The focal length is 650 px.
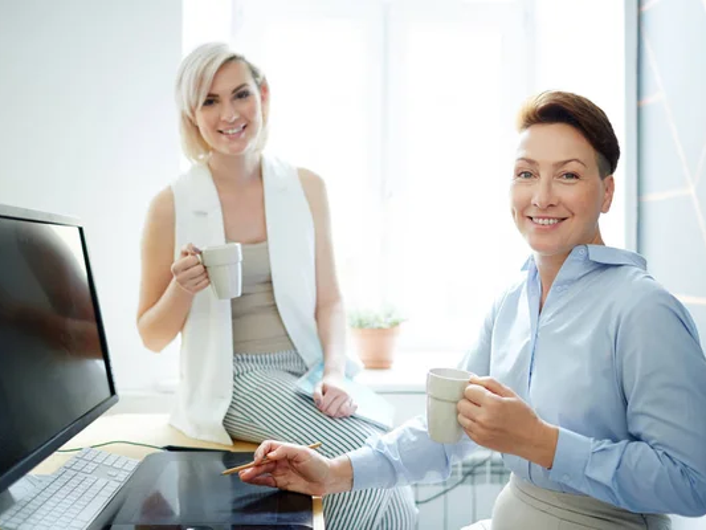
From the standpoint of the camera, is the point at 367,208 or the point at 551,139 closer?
the point at 551,139

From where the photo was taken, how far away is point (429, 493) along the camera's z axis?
2.37 metres

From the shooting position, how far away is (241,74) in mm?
1739

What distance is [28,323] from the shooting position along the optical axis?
94 cm

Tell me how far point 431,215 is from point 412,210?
0.09m

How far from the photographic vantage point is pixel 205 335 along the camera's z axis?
1695 mm

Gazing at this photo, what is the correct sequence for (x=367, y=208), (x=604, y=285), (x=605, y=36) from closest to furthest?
(x=604, y=285)
(x=605, y=36)
(x=367, y=208)

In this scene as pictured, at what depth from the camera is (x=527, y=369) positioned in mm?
1134

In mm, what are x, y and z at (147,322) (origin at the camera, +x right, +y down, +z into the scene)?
(-535, 150, 1698)

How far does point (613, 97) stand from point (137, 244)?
5.72 feet

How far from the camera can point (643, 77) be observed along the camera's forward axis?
6.60 feet

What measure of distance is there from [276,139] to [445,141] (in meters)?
0.74

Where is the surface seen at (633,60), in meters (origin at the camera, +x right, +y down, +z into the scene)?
(0.89, -0.65, 2.03)

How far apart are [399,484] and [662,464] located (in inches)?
18.4

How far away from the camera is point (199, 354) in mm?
1699

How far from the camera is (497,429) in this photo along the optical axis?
35.7 inches

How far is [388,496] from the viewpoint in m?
1.48

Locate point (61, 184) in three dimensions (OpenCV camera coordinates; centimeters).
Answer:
(-104, -29, 234)

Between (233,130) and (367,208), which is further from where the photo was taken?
(367,208)

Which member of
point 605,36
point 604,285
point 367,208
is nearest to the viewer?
point 604,285

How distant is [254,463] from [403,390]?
1.33 m

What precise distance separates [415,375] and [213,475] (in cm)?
144

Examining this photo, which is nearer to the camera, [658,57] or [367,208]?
[658,57]
